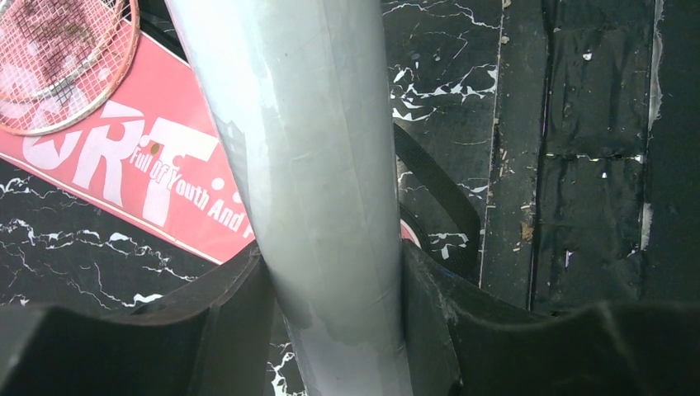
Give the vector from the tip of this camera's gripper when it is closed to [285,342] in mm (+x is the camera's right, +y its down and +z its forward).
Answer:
(-48, 104, 159)

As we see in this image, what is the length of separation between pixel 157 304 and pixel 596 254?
10.86 inches

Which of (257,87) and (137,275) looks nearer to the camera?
(257,87)

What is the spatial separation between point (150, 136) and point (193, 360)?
0.354 metres

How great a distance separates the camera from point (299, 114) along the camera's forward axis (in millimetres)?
85

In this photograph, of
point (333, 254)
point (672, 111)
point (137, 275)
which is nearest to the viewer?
point (333, 254)

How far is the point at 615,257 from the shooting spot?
243 millimetres

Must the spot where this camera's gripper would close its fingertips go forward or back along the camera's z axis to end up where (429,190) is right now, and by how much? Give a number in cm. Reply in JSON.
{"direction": "forward", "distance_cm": 13.5}

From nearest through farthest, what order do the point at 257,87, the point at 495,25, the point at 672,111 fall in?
the point at 257,87 → the point at 672,111 → the point at 495,25

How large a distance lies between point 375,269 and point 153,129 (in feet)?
1.105

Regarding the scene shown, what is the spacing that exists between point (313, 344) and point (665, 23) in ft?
1.043

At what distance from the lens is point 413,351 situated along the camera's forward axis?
0.118 m

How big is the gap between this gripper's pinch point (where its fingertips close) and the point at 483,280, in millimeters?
167

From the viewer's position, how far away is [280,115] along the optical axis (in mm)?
85

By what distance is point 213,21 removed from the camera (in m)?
0.078

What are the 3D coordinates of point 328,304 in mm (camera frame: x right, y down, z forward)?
(-4, 32, 111)

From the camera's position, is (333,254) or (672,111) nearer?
(333,254)

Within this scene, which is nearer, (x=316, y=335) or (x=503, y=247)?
(x=316, y=335)

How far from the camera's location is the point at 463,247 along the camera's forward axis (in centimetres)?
27.2

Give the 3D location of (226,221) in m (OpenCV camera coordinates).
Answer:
(-0.104, 0.017, 0.319)

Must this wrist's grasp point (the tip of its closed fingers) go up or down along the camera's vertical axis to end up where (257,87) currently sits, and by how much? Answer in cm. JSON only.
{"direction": "up", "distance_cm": 4.4}

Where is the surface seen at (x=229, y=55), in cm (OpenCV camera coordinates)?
(-2.6, -3.3, 8.1)

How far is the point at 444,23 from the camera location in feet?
0.975

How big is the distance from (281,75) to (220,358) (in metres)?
0.065

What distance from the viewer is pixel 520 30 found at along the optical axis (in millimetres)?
283

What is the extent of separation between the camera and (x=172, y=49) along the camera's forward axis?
379mm

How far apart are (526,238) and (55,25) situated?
0.560m
